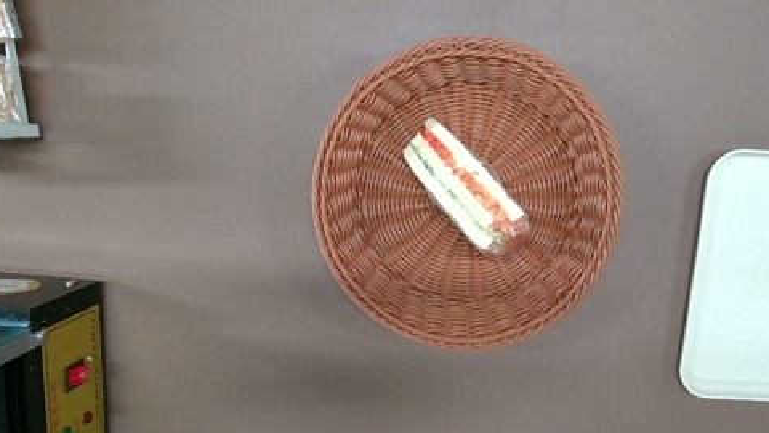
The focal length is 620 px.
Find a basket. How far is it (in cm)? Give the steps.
Location: (524, 116)
Edges: (467, 37), (467, 348)
Size in the image = 348 - 37 = 311 px
True size: about 29.1 cm
Distance = focal length * true size / size in the image = 620 * 29.1 / 311 = 58.0 cm
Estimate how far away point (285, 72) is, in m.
0.61
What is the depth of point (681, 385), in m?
0.68
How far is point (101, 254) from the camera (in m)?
0.66
